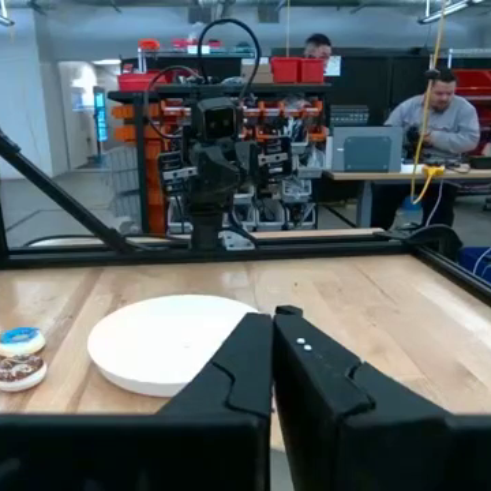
The approach-axis offset between the TCP and the blue donut at column 21, row 334 is 32 cm.
In its own frame, the gripper should go toward the white plate at column 157, row 340 by 9 cm to the left and 21 cm down.
Counting only the direction the gripper points, the white plate at column 157, row 340 is ahead of the jaw tips by 32 cm.
For the fingers to line up with the blue donut at column 21, row 334, the hand should shift 23 cm to the left.
Per the wrist feed, pointing the jaws at the blue donut at column 21, row 334 needs a move down.
